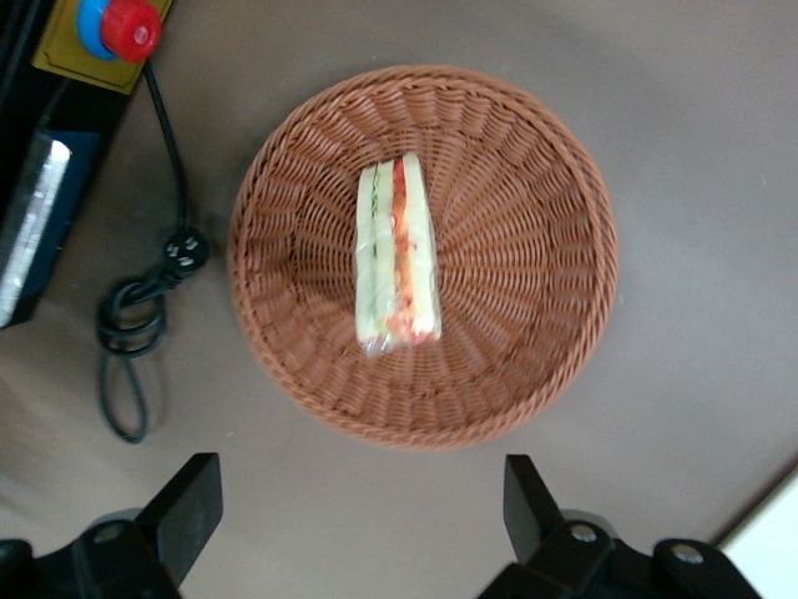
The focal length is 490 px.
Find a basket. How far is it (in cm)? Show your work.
Pixel: (549, 250)
Edge pixels: (228, 256), (617, 256)
Size in pixels = 617 - 228 = 389 px
Actual size ~ 29.2 cm
Depth = focal length * actual size / size in pixels = 490 * 29.2 / 389 = 36.8 cm
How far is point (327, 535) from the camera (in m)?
0.490
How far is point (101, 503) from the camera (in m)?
0.499
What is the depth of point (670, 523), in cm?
46.0
